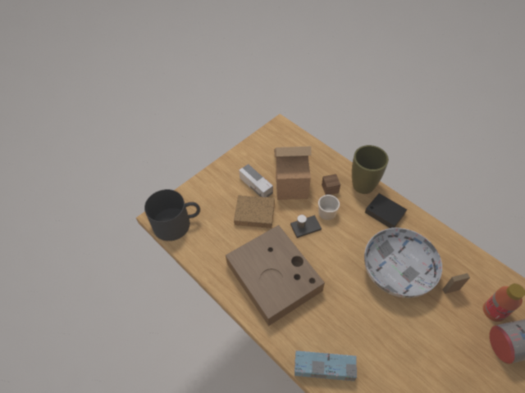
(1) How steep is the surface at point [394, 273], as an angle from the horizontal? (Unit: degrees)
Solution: 0°
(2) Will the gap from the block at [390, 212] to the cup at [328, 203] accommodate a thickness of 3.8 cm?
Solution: yes
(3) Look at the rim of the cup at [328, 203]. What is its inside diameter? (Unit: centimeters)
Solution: 4.8 cm
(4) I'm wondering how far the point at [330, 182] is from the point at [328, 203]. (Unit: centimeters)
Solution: 5.3 cm
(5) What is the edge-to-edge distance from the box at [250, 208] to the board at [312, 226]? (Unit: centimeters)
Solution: 4.4 cm
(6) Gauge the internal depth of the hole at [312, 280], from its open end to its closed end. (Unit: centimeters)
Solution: 1.6 cm
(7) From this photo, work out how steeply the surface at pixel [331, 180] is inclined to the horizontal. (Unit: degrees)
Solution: 0°
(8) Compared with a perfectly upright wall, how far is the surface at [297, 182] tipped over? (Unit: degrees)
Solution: 2°
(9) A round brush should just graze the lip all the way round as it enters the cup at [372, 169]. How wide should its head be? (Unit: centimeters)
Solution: 7.6 cm
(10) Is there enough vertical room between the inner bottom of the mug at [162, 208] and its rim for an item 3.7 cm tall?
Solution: yes
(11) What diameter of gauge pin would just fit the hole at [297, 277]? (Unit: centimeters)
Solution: 1.6 cm
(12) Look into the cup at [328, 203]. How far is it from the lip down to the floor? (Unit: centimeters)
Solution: 3.8 cm
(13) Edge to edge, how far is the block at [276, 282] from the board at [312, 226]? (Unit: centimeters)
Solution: 3.1 cm
